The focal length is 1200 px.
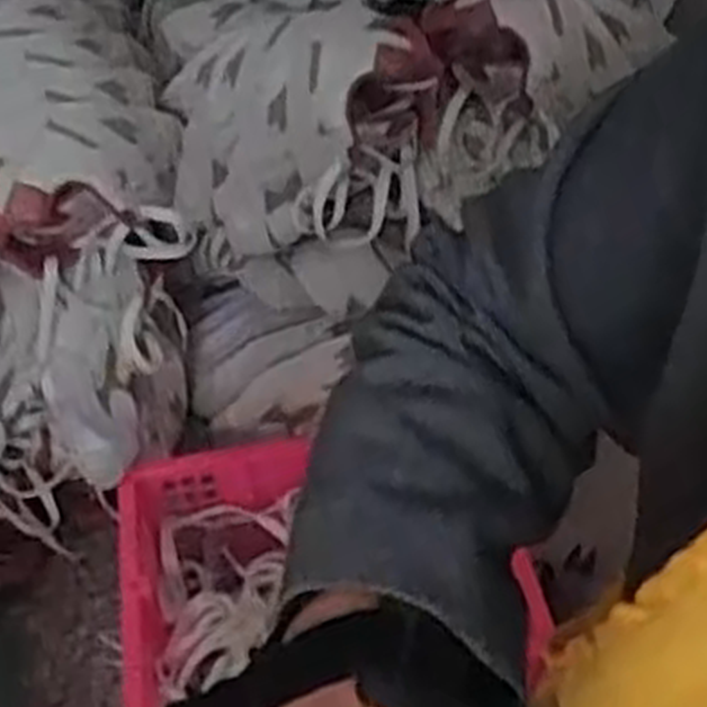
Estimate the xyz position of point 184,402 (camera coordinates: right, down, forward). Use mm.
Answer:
(-133, 38, 962)

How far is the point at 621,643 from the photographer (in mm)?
259

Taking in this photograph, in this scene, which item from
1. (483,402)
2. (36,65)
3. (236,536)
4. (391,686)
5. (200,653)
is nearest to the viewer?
(391,686)

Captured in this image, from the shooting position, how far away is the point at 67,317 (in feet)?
2.732

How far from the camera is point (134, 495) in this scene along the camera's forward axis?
0.864 meters

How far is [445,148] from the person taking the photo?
2.622 ft

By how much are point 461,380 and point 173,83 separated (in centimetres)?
46.8

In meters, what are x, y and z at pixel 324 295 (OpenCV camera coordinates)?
(-0.021, -0.043, 0.896)

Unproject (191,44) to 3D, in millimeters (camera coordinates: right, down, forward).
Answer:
(-105, -201, 778)

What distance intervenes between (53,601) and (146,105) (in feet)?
1.230

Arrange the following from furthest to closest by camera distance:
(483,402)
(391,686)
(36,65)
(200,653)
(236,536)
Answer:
(236,536) → (200,653) → (36,65) → (483,402) → (391,686)

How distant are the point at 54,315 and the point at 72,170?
0.409 feet

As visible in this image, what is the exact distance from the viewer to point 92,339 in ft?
2.805

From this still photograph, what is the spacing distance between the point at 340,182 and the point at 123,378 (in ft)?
0.754

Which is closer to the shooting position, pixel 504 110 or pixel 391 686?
pixel 391 686

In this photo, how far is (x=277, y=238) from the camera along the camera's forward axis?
0.855 meters

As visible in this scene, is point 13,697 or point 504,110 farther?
point 13,697

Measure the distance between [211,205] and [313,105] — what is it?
0.419 feet

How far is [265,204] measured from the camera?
0.826 m

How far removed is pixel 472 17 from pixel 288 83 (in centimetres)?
12.2

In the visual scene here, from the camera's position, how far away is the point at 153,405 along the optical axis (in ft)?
3.084

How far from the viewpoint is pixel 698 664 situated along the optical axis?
24.0cm
